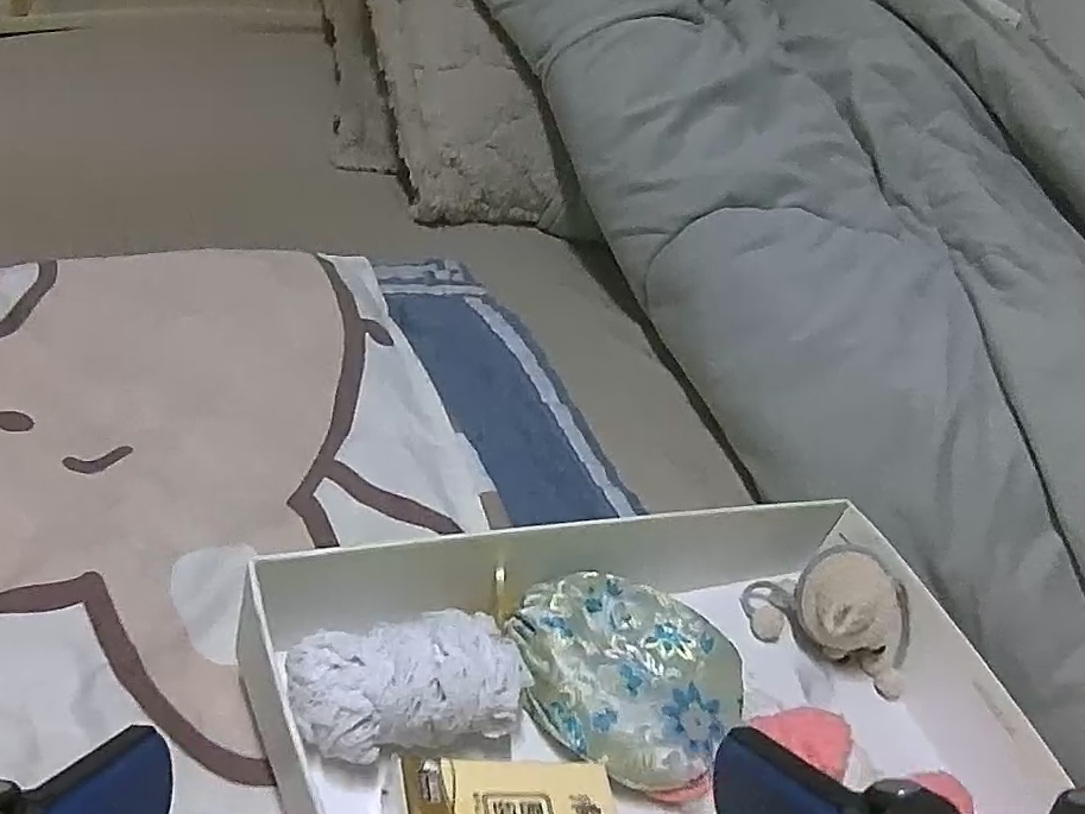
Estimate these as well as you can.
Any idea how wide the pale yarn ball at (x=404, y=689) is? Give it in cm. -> 4.4 centimetres.
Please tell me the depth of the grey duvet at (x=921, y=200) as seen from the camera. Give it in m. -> 0.525 metres.
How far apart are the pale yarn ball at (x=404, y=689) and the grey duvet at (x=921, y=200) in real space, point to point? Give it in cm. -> 51.3 centimetres.
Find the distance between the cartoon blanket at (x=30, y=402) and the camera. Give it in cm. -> 40.1 centimetres.
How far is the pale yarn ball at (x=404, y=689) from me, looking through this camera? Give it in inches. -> 10.9 inches.
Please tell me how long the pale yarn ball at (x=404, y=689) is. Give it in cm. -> 8.0 centimetres.
